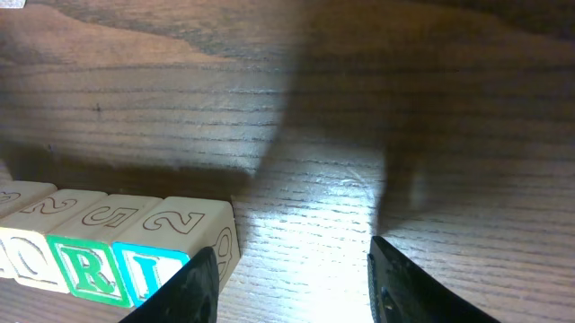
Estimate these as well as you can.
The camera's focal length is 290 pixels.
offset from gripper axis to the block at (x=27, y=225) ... 9.6cm to the left and 0.4cm up.
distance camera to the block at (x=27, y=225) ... 10.8cm.
